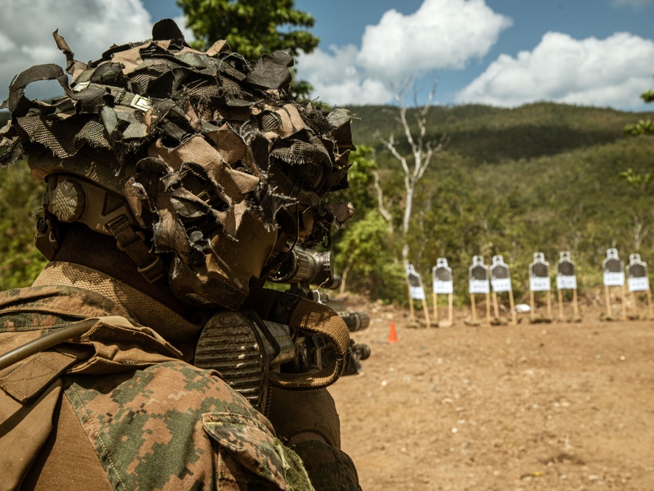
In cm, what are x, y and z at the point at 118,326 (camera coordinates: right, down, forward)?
(-35, 13, 95)

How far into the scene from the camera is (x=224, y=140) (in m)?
1.12

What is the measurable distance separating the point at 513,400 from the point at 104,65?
18.0 feet

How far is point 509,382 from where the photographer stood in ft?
21.0

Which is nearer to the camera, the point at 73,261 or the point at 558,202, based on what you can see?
the point at 73,261

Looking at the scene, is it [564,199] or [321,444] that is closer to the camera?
[321,444]

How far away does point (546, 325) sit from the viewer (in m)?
10.2

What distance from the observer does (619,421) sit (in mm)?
5101

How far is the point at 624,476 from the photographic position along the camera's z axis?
402 cm

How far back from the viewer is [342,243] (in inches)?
541

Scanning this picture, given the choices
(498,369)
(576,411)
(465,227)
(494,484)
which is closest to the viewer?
(494,484)

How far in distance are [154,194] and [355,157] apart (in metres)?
9.83

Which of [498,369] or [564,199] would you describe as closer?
[498,369]

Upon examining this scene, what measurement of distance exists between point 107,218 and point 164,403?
40cm

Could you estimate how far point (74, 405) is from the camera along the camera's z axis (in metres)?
0.89

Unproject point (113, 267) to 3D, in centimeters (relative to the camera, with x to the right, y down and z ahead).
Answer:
(-42, 4, 113)

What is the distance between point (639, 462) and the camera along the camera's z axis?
4246 millimetres

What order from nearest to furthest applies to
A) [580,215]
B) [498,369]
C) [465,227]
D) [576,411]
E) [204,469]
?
[204,469]
[576,411]
[498,369]
[465,227]
[580,215]

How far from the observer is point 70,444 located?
2.85 feet

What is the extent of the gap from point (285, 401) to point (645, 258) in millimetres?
14792

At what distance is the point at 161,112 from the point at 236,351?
0.50m

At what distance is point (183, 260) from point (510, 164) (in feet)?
179

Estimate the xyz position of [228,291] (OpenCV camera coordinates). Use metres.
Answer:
(-0.20, 0.09, 1.16)
